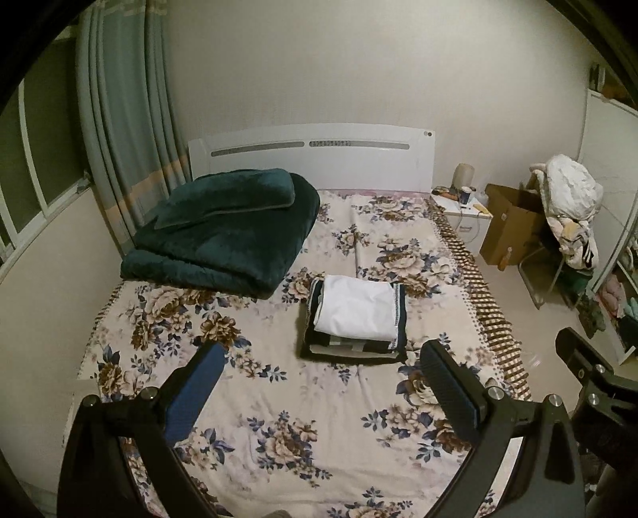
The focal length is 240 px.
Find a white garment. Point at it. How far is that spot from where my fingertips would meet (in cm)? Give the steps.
Where the fingertips would meet: at (321, 333), depth: about 13.1 cm
White garment: at (355, 308), depth: about 68.1 cm
Forward = object depth - fingertip depth = 68.1 - 13.1 = 55.0 cm
Right of the fingertips: about 9.5 cm
Down from the fingertips: about 7.4 cm
Distance = sqrt(forward^2 + right^2 + down^2) = sqrt(55.0^2 + 9.5^2 + 7.4^2) = 56.3 cm
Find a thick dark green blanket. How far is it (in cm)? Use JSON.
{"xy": [240, 252], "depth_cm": 86.8}
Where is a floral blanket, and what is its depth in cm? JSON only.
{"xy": [309, 439], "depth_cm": 51.3}
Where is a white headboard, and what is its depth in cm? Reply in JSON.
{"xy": [331, 155], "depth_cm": 155.8}
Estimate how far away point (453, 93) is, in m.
1.209
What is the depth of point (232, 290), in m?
0.891
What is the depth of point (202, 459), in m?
0.444
